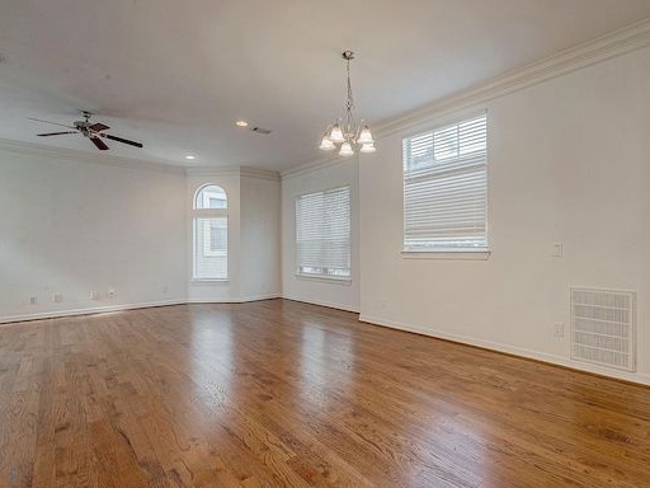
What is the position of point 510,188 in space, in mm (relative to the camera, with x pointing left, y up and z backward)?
(-1984, 584, -3359)

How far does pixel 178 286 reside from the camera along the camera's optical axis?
746cm

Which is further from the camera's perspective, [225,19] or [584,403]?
[225,19]

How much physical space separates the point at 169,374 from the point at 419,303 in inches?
116

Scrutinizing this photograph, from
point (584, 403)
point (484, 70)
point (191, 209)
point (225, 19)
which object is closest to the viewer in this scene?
point (584, 403)

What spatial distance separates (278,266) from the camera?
799 centimetres

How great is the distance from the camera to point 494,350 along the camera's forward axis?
346 cm

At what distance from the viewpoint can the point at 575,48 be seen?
2.82m

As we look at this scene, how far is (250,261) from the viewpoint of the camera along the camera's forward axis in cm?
757

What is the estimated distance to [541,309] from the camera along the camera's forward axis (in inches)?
122

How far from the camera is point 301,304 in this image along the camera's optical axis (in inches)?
276

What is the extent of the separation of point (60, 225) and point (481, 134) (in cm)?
698

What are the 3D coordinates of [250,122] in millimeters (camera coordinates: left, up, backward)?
(1027, 1720, -4827)

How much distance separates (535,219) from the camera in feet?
10.4

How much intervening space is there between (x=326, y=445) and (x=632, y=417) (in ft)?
6.75

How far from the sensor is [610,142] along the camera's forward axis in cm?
268

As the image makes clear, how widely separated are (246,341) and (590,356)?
3674mm

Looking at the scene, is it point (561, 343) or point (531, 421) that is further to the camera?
point (561, 343)

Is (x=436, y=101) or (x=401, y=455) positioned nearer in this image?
(x=401, y=455)

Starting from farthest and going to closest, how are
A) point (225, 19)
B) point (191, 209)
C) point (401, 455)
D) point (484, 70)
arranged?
point (191, 209) → point (484, 70) → point (225, 19) → point (401, 455)

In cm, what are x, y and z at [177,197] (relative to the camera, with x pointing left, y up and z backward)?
(314, 99, -745)

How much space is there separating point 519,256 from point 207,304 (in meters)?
6.11

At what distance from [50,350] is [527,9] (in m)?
5.90
